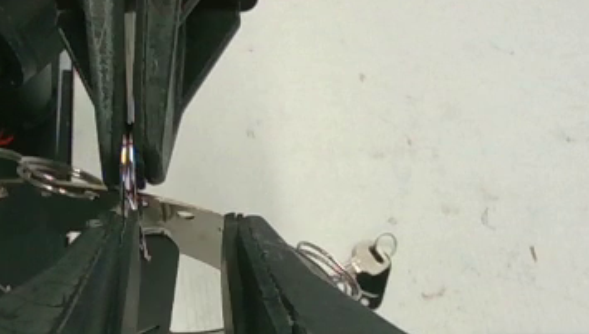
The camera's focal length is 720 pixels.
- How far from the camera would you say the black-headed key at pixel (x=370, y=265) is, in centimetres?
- 53.2 centimetres from the camera.
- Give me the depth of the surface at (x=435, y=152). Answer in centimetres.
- Close to 60.8 centimetres.
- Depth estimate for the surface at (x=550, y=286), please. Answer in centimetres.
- It's 56.7 centimetres away.
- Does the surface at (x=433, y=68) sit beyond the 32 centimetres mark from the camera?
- yes
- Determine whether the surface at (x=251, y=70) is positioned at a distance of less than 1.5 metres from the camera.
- yes
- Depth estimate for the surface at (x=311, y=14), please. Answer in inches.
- It's about 25.9 inches away.
